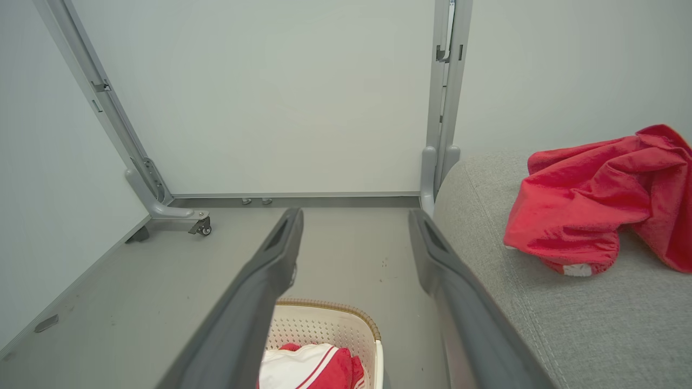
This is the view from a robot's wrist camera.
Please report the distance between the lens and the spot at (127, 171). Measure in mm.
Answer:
Somewhere near 819 mm.
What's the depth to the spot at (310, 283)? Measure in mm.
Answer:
Maybe 705 mm.
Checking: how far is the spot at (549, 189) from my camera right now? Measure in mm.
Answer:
Maybe 291 mm.
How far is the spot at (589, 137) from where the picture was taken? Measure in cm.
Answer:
It's roughly 70.5 cm from the lens.
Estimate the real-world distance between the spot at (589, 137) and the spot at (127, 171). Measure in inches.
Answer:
Around 53.6 in, point to point.
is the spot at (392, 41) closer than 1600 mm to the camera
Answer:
yes
